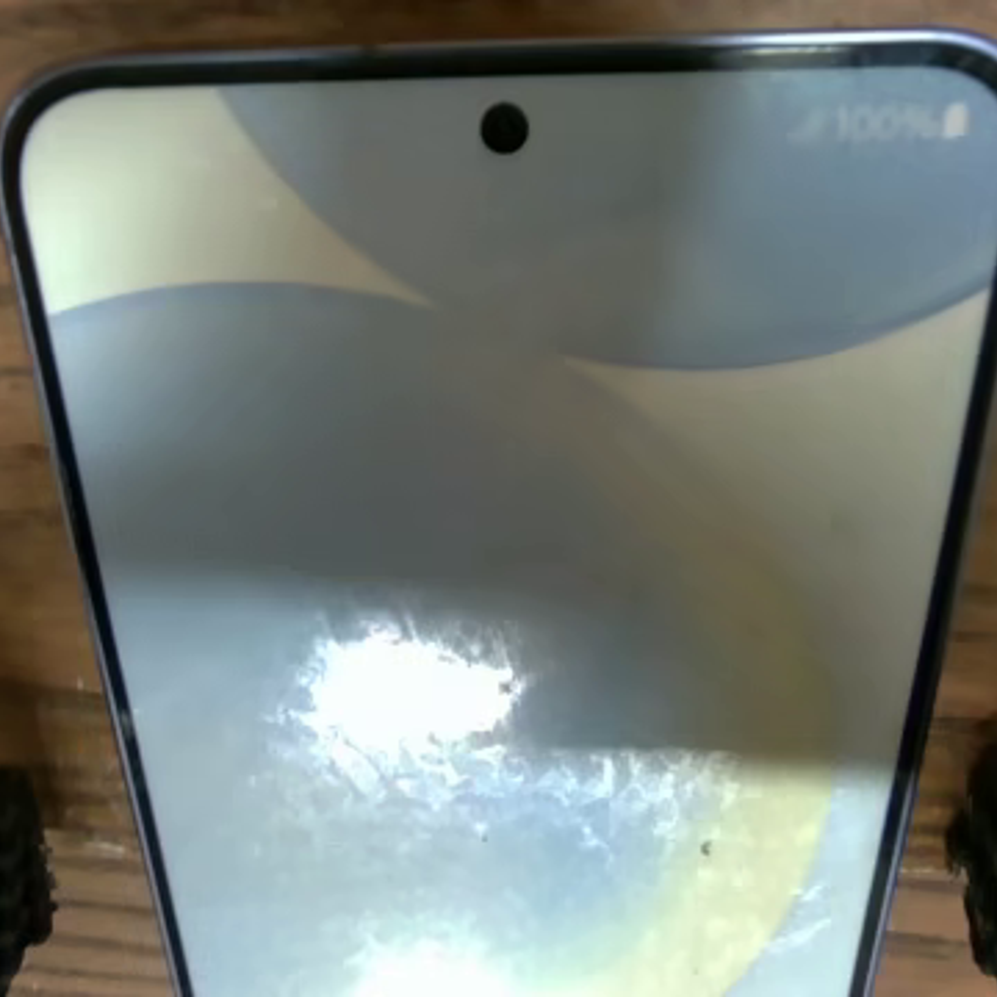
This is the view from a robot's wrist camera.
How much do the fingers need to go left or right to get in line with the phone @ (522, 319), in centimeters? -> right 0.5
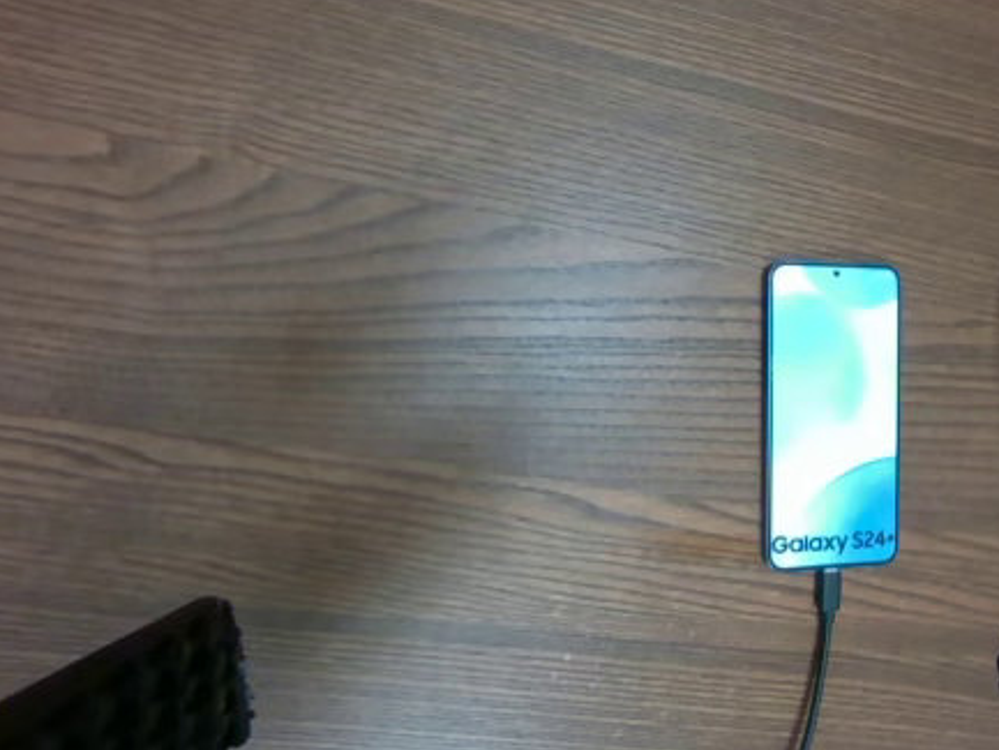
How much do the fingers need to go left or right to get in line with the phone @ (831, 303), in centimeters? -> right 11.6
